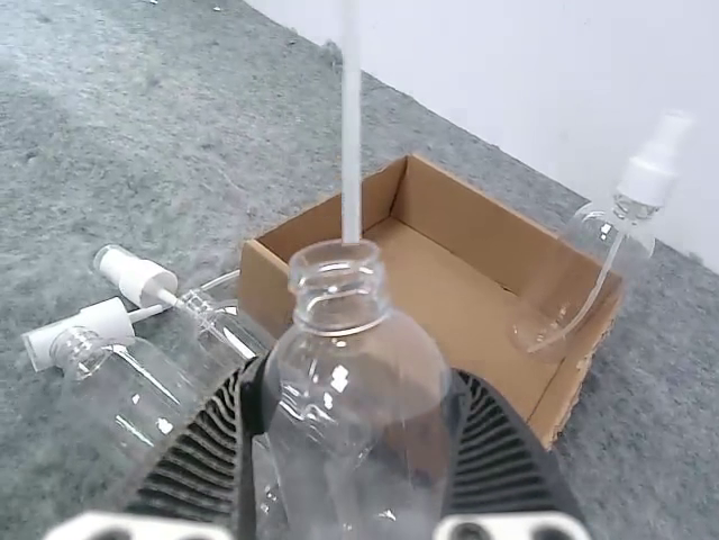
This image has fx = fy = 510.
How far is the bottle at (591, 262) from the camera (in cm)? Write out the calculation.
Actual size ~ 13.7 cm
Edges: (521, 350), (674, 158)
Apparent size = sqrt((674 - 521)**2 + (350 - 158)**2) = 246 px
Distance = focal length * actual size / apparent size = 510 * 13.7 / 246 = 28.4 cm
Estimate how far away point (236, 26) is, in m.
0.568
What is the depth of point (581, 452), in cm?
26.3
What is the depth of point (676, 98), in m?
0.394
